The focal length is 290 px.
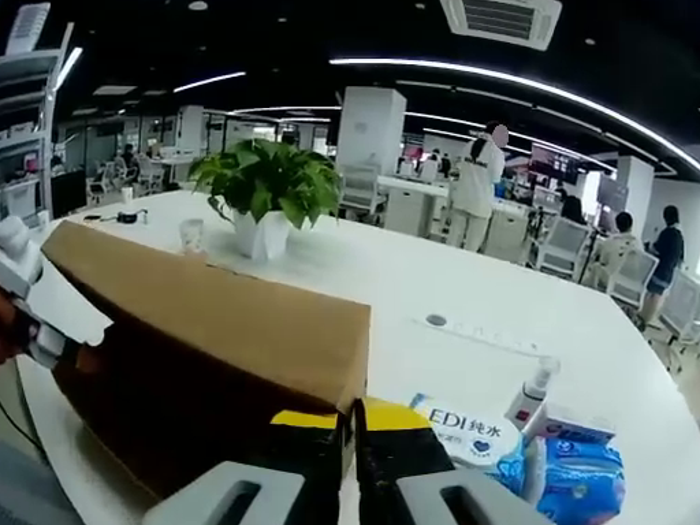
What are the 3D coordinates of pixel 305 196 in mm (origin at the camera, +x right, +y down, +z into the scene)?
(-106, -158, 674)

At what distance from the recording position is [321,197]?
27.02 inches

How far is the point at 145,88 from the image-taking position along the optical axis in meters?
3.956

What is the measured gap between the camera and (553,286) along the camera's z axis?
2.645 feet

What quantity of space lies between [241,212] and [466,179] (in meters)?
2.427

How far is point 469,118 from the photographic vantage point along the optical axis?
519.2 centimetres

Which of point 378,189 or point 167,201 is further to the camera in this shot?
point 378,189

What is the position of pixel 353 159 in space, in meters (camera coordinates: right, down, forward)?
(0.066, -1.964, 5.262)

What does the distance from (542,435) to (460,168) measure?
269.7cm

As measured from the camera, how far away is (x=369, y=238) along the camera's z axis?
101.0cm

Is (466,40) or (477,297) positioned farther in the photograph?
(466,40)

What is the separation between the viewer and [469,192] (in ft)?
8.346

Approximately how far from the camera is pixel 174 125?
5289 mm

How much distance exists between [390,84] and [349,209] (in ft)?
10.744

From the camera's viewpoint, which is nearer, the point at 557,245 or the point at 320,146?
the point at 557,245

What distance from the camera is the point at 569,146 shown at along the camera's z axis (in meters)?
4.588

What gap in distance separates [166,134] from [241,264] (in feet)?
21.664

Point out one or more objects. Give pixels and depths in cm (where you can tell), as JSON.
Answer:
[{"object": "white table", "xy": [472, 286], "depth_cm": 72.4}, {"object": "brown cardboard shoe box", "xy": [205, 350]}]
